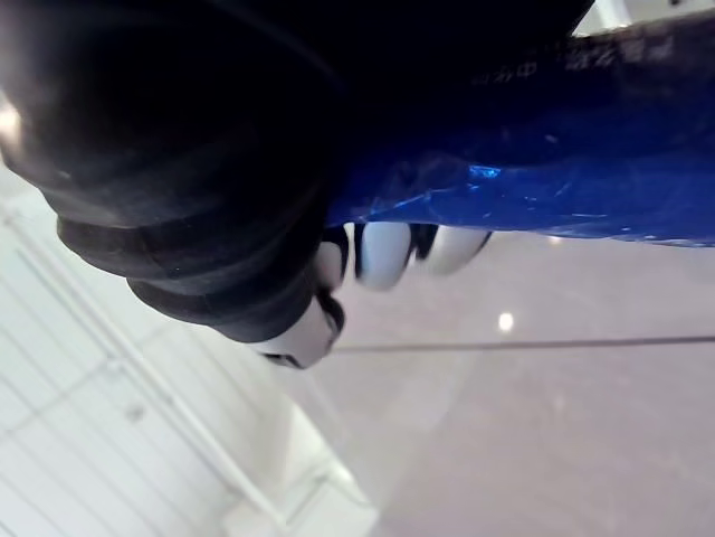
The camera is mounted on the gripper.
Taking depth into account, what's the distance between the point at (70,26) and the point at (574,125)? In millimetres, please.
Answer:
I'd say 80 mm.
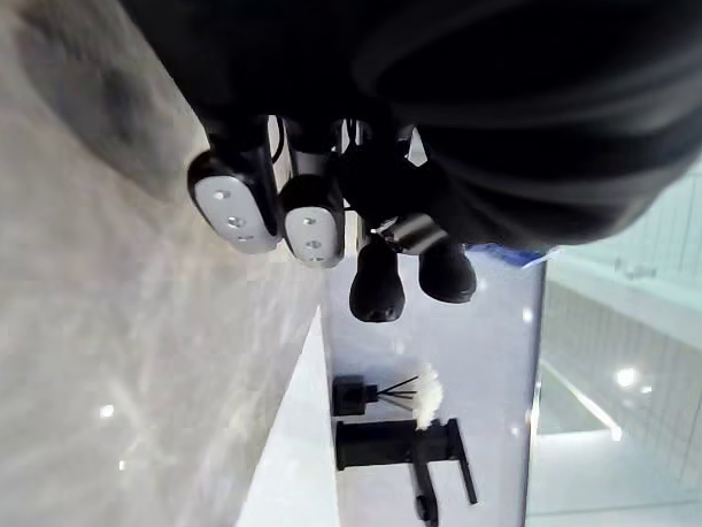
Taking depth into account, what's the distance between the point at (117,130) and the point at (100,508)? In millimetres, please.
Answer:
I'd say 82 mm.
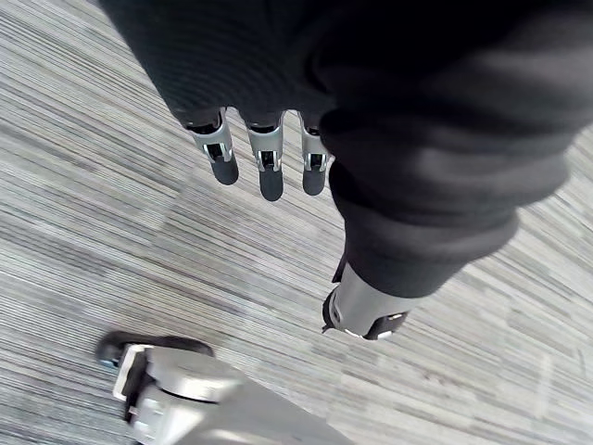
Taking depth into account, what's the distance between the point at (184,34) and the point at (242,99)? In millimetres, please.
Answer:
I'd say 23 mm.
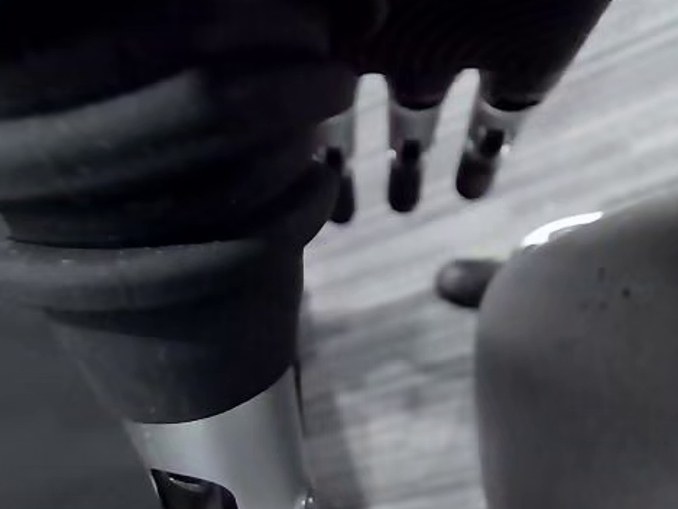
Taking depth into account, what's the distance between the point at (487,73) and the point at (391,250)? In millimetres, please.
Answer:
I'd say 511 mm.
